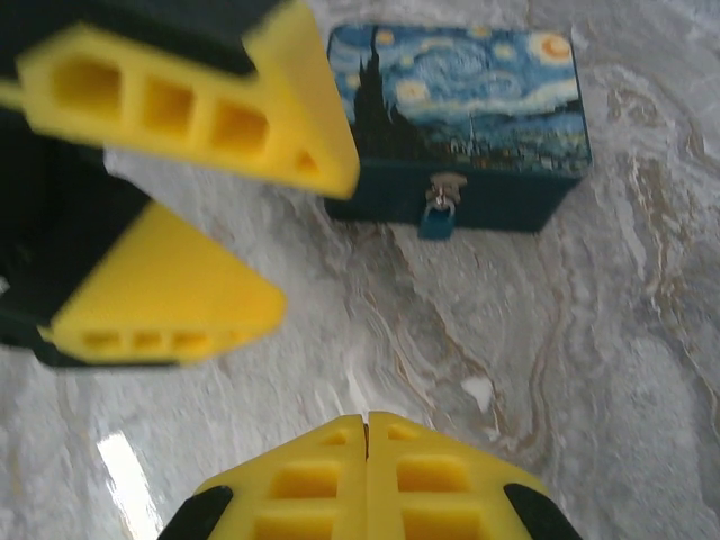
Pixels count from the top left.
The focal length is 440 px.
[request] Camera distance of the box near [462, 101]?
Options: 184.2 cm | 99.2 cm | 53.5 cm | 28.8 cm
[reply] 28.8 cm
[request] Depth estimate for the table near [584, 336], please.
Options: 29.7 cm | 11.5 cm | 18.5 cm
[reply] 29.7 cm
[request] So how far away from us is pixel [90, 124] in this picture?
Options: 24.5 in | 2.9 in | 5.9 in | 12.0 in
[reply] 2.9 in
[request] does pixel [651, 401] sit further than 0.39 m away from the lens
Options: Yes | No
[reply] No
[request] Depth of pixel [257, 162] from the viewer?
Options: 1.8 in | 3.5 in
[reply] 3.5 in
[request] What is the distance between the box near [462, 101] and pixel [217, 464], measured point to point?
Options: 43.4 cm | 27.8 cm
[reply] 27.8 cm
